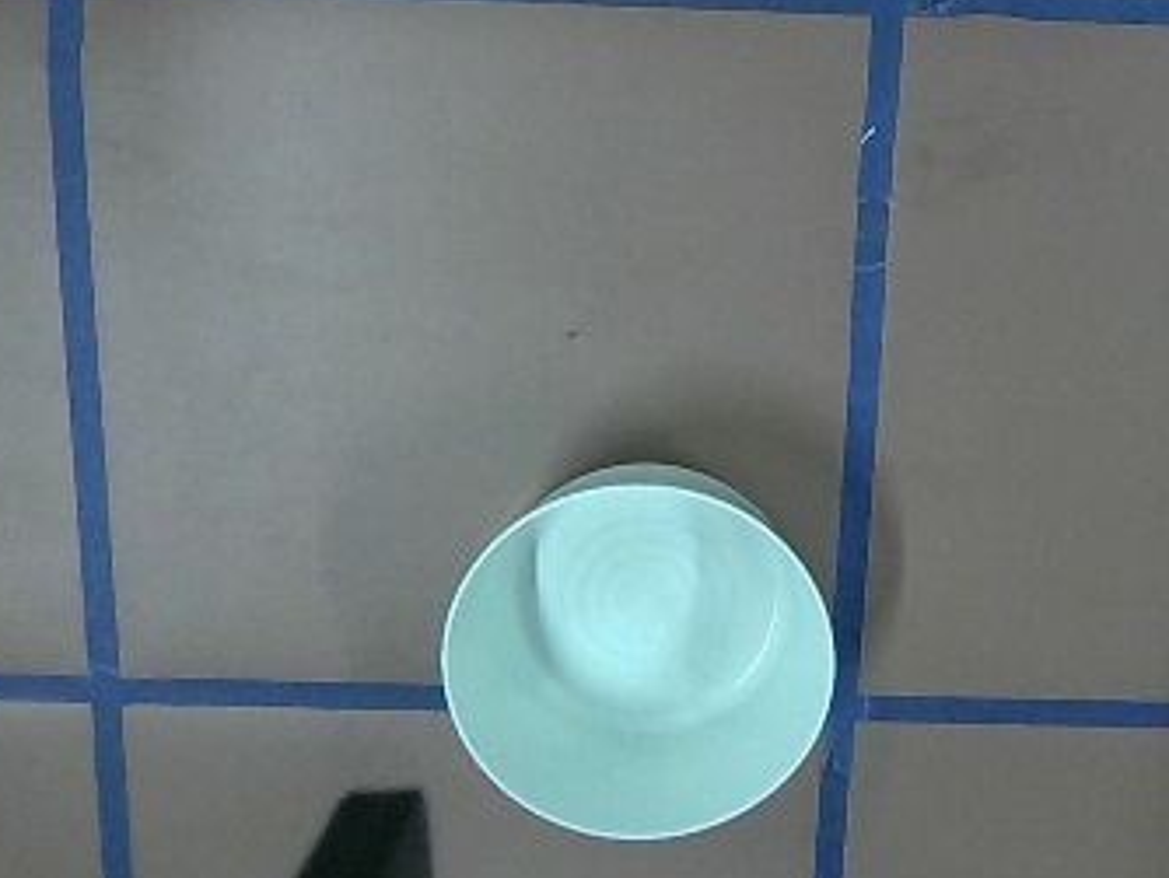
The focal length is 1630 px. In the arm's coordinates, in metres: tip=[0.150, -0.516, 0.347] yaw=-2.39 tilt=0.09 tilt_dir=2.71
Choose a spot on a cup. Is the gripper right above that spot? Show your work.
Cup: at (635, 634)
Where the gripper would land: (801, 215)
Gap right in the picture ≈ -0.058 m
Gap up in the picture ≈ -0.141 m
Picture right, in the arm's axes = (cos(yaw), sin(yaw)) = (cos(-2.39), sin(-2.39)) = (-0.731, -0.683)
Picture up, in the arm's axes = (-sin(yaw), cos(yaw)) = (0.683, -0.731)
Move = gap right × picture right + gap up × picture up = -0.058 × (-0.731, -0.683) + (-0.141) × (0.683, -0.731) = (-0.054, 0.143) m
Goal = tip + move = (0.150, -0.516) + (-0.054, 0.143) = (0.096, -0.373) m
Distance to move = √((-0.054)² + 0.143²) = 0.153 m
Lined up (within 0.02 m)? 0.153 ≥ 0.02, so no
